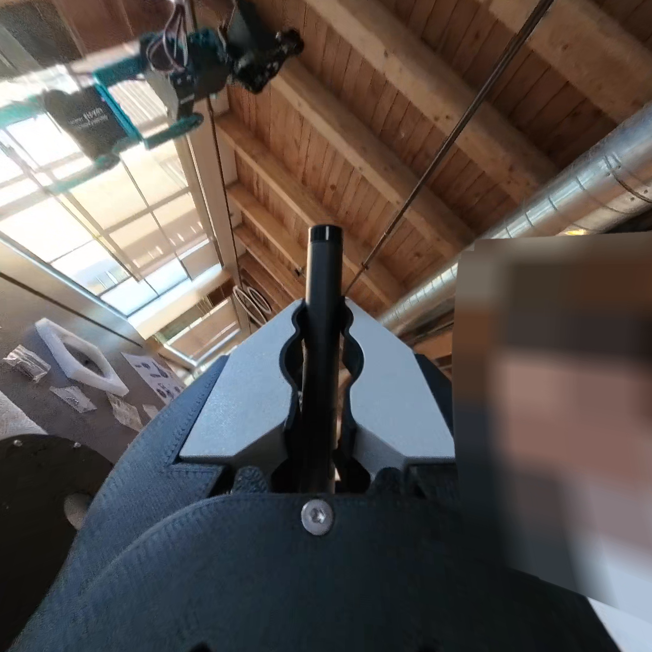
How far does the black plate at (32, 472) lie from the point of view of this shot? Answer in a sentence. -> The estimated depth of the black plate at (32, 472) from the camera is 0.19 metres.
I wonder if the thin black rod at (324, 282) is further away from the camera than the surface at (422, 309). -> No.
Where along the depth axis is the surface at (383, 206), counting from the camera? Answer in a sentence. -> The distance between the lens and the surface at (383, 206) is 2.91 metres.
Figure out the depth difference between the surface at (582, 55) and the closer surface at (81, 413)
Answer in a sentence. -> How much farther the surface at (582, 55) is than the surface at (81, 413) from the camera: 0.86 metres.
Distance, the surface at (383, 206) to the black plate at (32, 472)? Answer in a sentence. -> The straight-line distance between the surface at (383, 206) and the black plate at (32, 472) is 3.15 metres.
i need the depth for the surface at (36, 254)
Answer in a sentence. -> From where the picture was taken, the surface at (36, 254) is about 3.67 metres away.
As seen in the photo, which lies farther from the camera: the surface at (247, 93) or the surface at (426, 109)? Answer in a sentence. -> Comparing how far the surface at (247, 93) and the surface at (426, 109) are from the camera, the farther is the surface at (247, 93).
Next, the distance between the surface at (582, 55) and the thin black rod at (324, 282). Answer in a sentence. -> Measured in 3D, the distance from the surface at (582, 55) to the thin black rod at (324, 282) is 1.94 metres.
